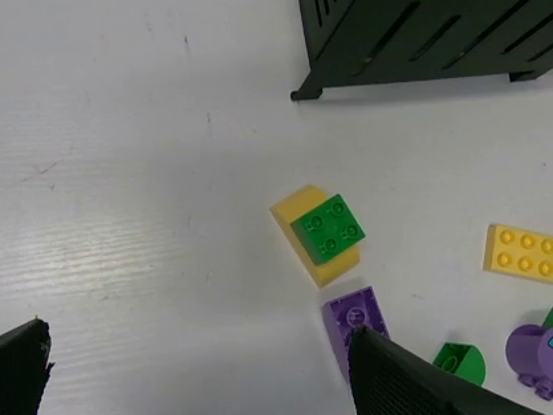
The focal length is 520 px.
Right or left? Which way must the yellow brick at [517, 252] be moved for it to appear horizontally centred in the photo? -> left
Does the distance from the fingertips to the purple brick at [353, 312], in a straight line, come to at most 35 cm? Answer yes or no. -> yes
